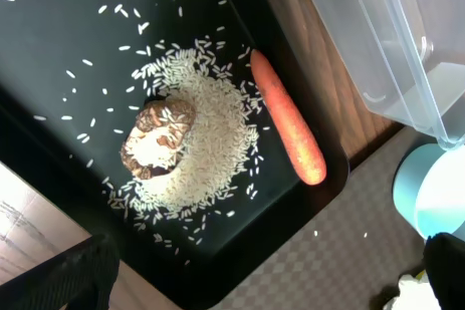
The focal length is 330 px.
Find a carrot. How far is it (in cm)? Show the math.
Location: (288, 132)
Endpoints: (257, 50), (318, 183)
Apparent span = √((318 − 257)² + (183 − 50)²) = 146 px
True span ≈ 13.2 cm
Distance from the camera = focal length × true span ÷ apparent span = 330 × 13.2 ÷ 146 = 29.8 cm
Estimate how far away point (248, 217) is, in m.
0.312
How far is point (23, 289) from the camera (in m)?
0.061
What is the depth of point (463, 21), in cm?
31.4
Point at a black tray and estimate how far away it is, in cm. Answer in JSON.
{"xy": [50, 54], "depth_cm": 20.6}
